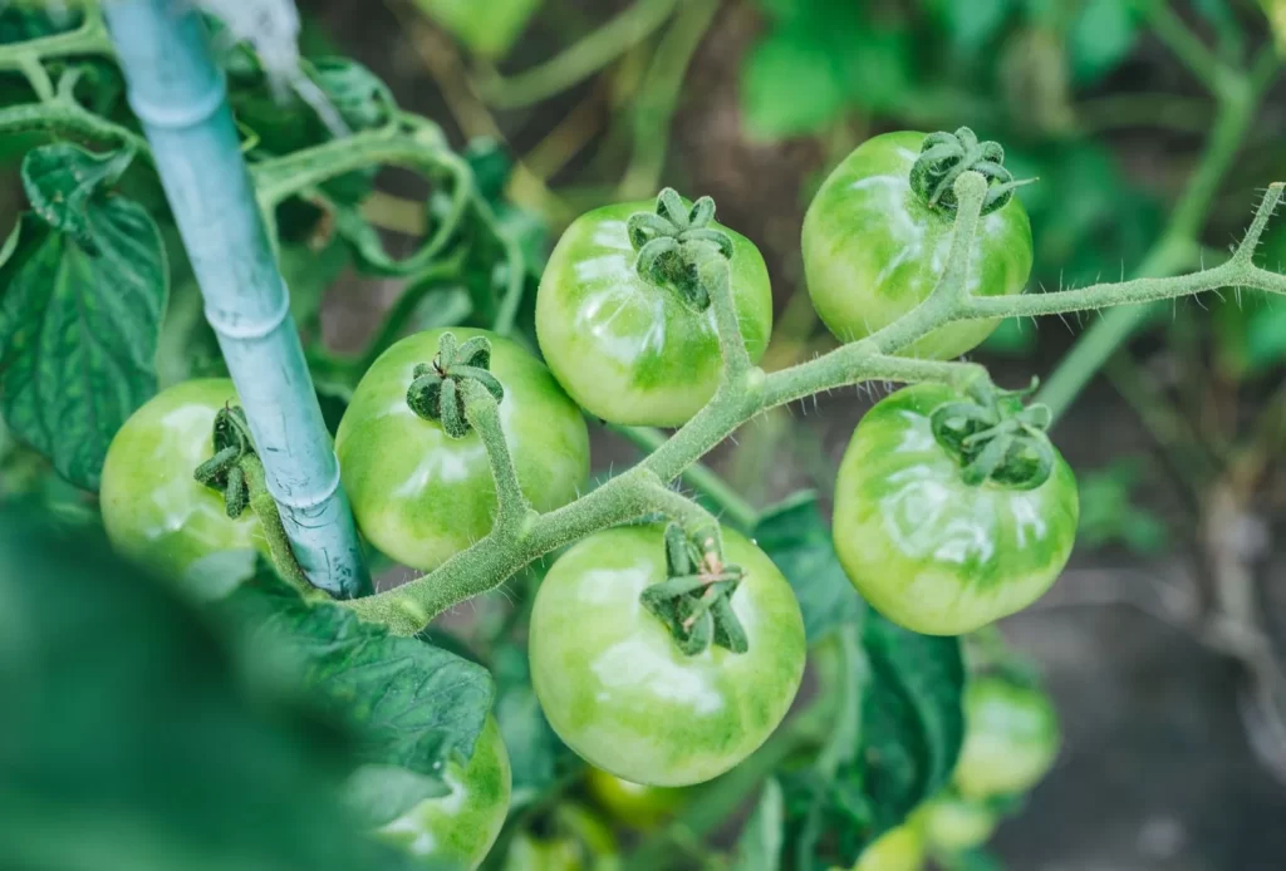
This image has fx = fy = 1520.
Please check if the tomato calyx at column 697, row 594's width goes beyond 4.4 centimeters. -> no
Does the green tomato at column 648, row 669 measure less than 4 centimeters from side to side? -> no
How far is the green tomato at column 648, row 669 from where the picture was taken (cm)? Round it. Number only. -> 33
